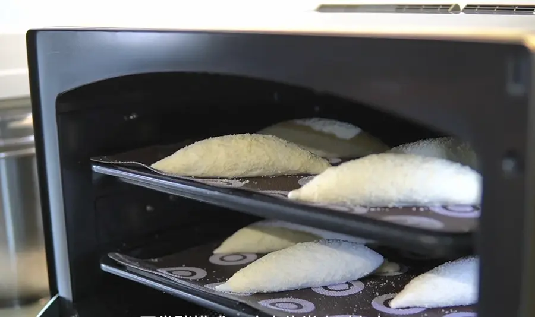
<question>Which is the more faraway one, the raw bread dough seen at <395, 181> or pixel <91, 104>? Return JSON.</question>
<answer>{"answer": "pixel <91, 104>"}</answer>
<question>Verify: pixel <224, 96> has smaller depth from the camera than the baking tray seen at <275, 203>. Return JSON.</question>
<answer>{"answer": false}</answer>
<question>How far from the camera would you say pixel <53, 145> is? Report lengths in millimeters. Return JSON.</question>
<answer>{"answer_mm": 951}</answer>
